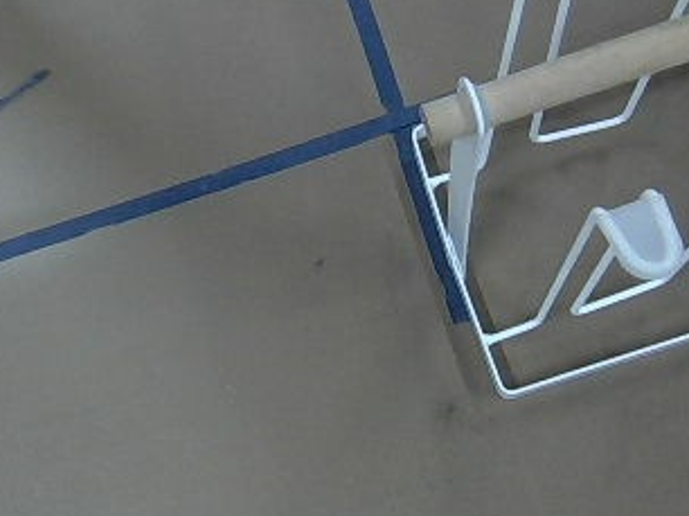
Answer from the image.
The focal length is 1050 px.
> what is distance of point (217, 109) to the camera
52.9 centimeters
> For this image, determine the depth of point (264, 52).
53.5 centimeters
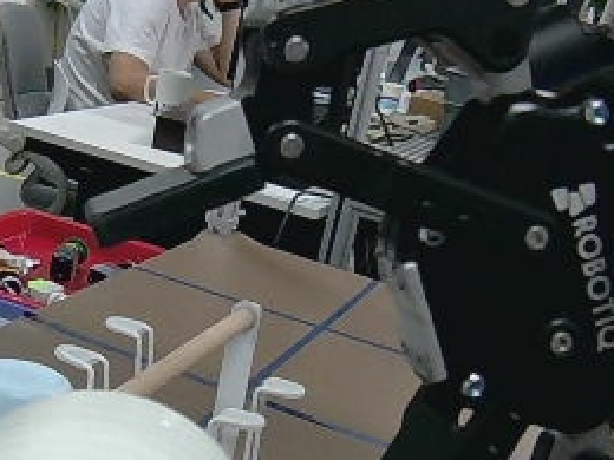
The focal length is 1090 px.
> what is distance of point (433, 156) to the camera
24.8 centimeters
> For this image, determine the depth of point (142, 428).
18.2 centimeters
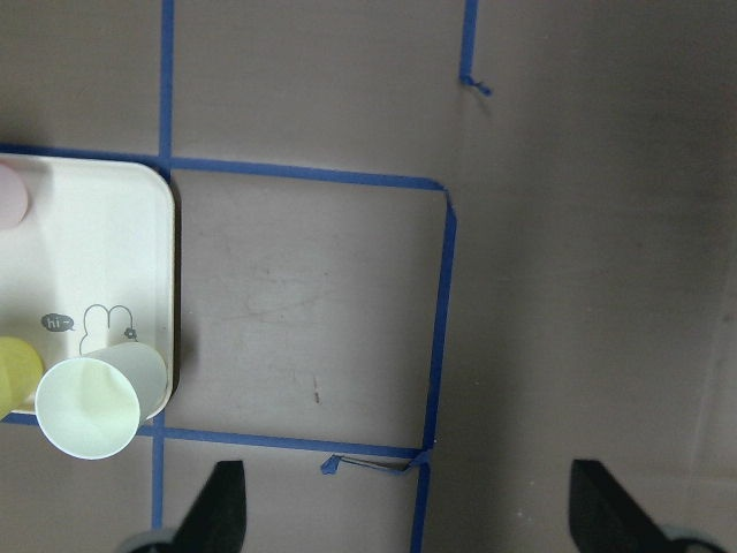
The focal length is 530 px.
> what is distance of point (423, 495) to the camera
48.6 centimeters
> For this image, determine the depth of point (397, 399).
47.3 centimeters
